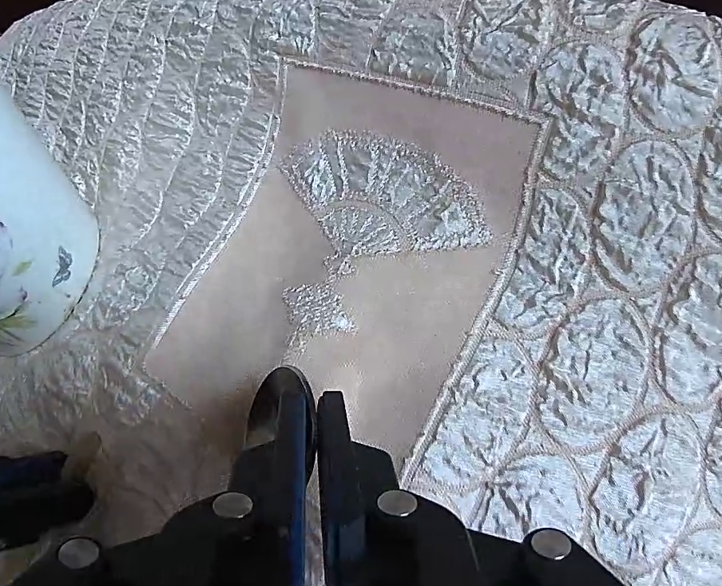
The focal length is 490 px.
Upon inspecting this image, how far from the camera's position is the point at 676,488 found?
105 mm

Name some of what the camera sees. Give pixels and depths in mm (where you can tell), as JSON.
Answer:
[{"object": "metal spoon", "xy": [271, 411]}, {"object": "cream quilted cloth", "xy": [654, 275], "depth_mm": 122}, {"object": "embroidered fan", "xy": [374, 211], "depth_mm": 159}]

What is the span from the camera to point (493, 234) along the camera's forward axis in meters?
0.144

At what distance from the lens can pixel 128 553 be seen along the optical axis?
6.6 cm

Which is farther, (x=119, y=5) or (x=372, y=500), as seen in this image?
(x=119, y=5)

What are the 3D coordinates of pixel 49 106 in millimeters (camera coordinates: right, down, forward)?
(-186, -114, 239)

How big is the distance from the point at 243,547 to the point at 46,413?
0.136 m

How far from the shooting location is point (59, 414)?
0.521ft

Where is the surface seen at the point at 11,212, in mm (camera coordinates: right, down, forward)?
(-126, -29, 145)

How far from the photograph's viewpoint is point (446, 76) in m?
0.144

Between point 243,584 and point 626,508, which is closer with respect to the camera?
point 243,584

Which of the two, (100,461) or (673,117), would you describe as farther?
(100,461)

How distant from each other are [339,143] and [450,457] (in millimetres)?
109

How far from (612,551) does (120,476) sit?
15.2 cm

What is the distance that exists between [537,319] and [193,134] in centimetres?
15.6

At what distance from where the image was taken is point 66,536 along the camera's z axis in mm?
135

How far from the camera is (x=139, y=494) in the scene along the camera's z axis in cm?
13.9

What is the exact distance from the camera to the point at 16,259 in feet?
0.497
